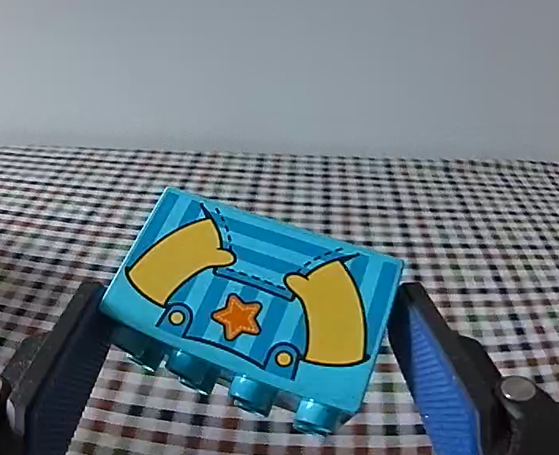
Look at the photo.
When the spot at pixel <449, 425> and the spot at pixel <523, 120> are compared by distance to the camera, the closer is the spot at pixel <449, 425>.
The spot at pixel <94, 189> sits 345 mm from the camera.
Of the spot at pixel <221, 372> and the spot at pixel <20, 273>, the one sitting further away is the spot at pixel <20, 273>.
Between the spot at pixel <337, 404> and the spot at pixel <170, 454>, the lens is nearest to the spot at pixel <337, 404>.
